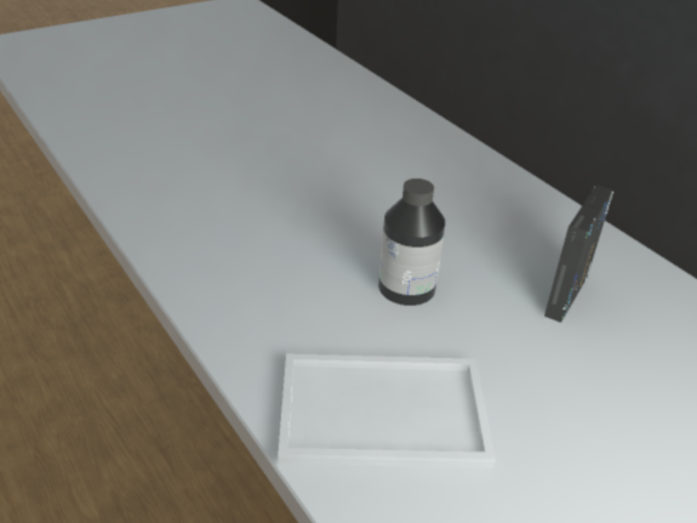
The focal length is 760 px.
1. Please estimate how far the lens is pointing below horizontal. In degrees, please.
37 deg
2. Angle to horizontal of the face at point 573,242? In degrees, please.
90 deg
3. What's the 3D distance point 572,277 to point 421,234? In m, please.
0.154 meters
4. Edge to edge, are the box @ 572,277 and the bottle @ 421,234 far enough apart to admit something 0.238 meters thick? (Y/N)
N
